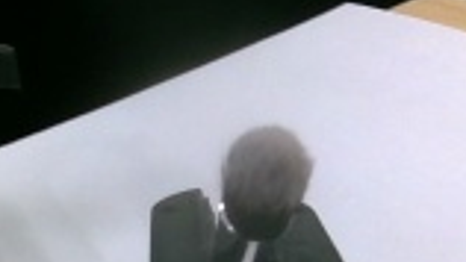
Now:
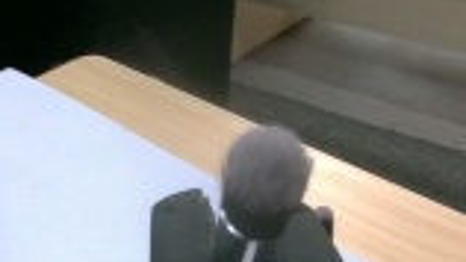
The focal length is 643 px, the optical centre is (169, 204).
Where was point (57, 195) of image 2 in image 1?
[437, 106]
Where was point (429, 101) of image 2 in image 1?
out of view
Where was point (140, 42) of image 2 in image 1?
hidden
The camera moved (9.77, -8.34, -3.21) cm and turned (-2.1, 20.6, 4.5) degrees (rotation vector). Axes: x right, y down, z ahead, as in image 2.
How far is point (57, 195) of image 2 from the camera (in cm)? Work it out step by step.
Match in image 1: (437, 106)
Lens distortion: small
Corrected for the turn = (437, 106) rotated by (2.1, -20.6, -4.5) degrees = (184, 79)
Disparity in x = 184 - 57 = 127 px
Pixels from centre = 184 - 169 = 15 px
Depth = (focal length * move right - pixels from centre * move ahead) / disparity = (643 * 9.77 - 15 * (-3.21)) / 127 = (6282.11 - (-48.15)) / 127 = 6330.26 / 127 = 49.8 cm
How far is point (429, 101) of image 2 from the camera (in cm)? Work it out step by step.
Match in image 1: out of view, so can't triangulate
Estimated depth ~ 168.7 cm
